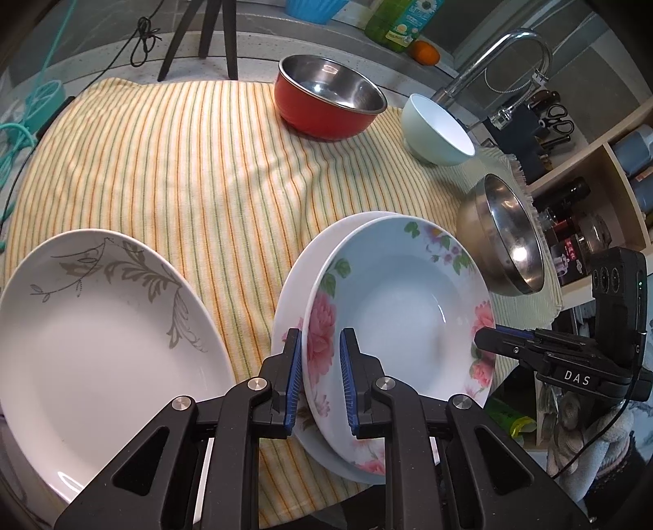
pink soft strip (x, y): no pink soft strip in this image
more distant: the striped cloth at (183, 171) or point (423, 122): point (423, 122)
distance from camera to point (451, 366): 172mm
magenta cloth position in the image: can't see any magenta cloth
